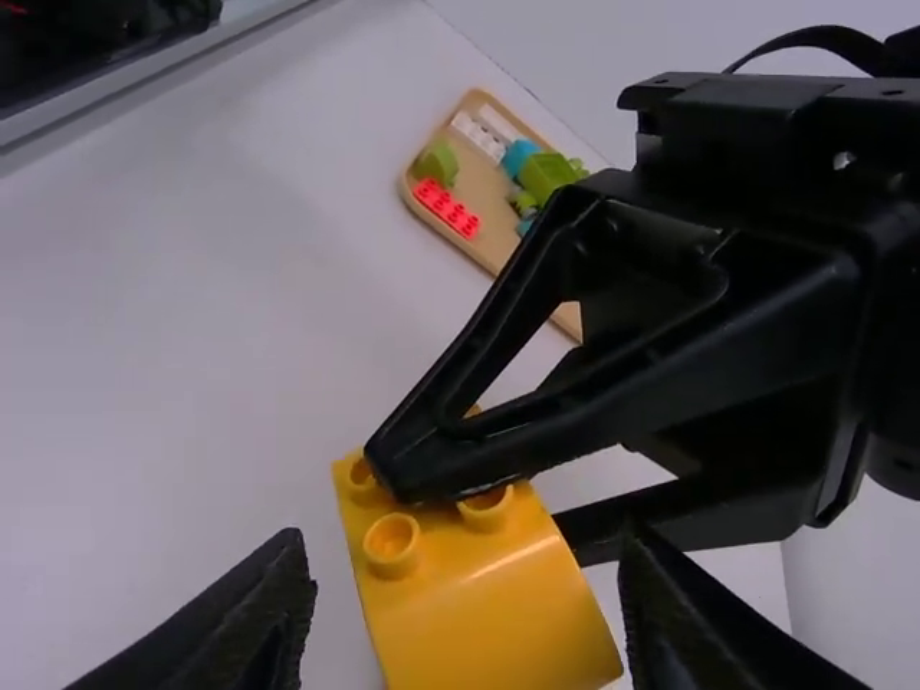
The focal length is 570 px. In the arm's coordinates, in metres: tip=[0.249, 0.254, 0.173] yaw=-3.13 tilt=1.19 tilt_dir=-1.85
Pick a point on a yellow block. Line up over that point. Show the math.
Yellow block: at (489, 618)
Going straight down, the gripper lands at: (465, 558)
Offset right in the picture ≈ -0.003 m
Offset up in the picture ≈ -0.012 m
Picture right, in the arm's axes = (cos(yaw), sin(yaw)) = (cos(-3.13), sin(-3.13)) = (-1.000, -0.012)
Picture up, in the arm's axes = (-sin(yaw), cos(yaw)) = (0.012, -1.000)
Move = offset right × picture right + offset up × picture up = -0.003 × (-1.000, -0.012) + (-0.012) × (0.012, -1.000) = (0.003, 0.012) m
New position = tip + move = (0.249, 0.254) + (0.003, 0.012) = (0.252, 0.266) m
Length of the move = √(0.003² + 0.012²) = 0.012 m
Already lined up (within 0.02 m)? 0.012 < 0.02, so yes
